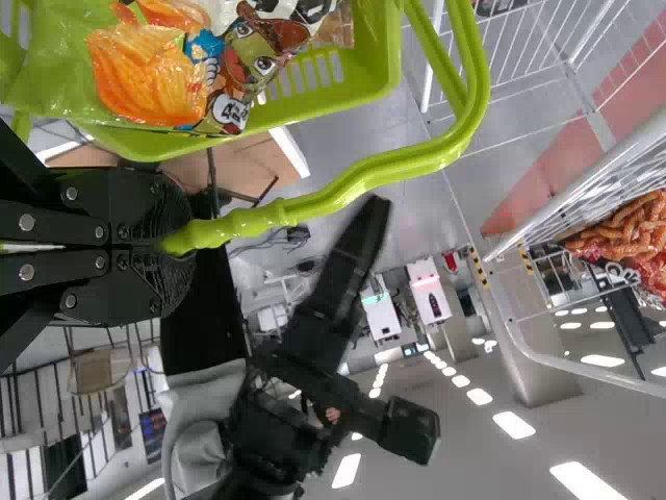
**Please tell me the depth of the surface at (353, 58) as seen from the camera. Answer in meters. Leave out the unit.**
0.418

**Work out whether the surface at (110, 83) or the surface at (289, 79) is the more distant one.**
surface at (289, 79)

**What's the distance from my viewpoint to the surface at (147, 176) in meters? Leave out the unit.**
0.168

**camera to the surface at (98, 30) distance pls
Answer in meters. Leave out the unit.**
0.234

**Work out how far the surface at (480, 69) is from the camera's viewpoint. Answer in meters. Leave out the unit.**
0.198

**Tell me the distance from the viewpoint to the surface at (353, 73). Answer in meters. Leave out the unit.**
0.412

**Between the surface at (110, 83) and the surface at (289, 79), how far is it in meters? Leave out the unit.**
0.209

